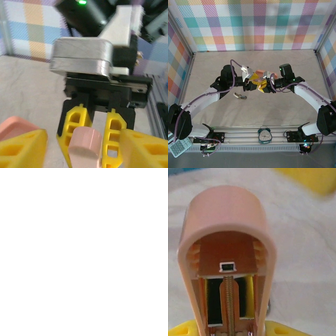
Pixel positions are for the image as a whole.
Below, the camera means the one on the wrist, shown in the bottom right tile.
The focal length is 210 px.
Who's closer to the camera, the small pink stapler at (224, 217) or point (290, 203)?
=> The small pink stapler at (224, 217).
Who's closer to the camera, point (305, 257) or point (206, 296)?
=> Point (206, 296).
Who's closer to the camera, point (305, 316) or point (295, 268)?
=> Point (305, 316).
